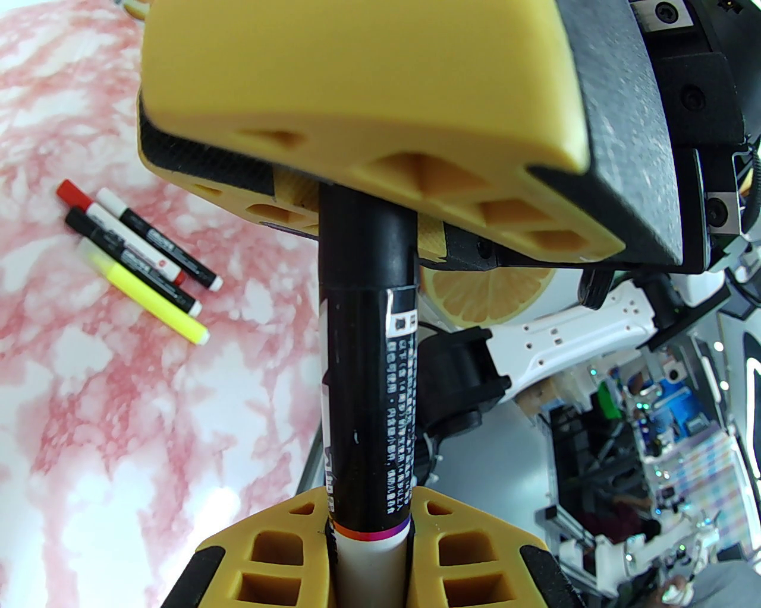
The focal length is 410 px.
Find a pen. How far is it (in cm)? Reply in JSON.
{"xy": [368, 385], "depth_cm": 5.7}
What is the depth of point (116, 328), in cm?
25.1
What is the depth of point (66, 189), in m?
0.24
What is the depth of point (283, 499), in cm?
28.8
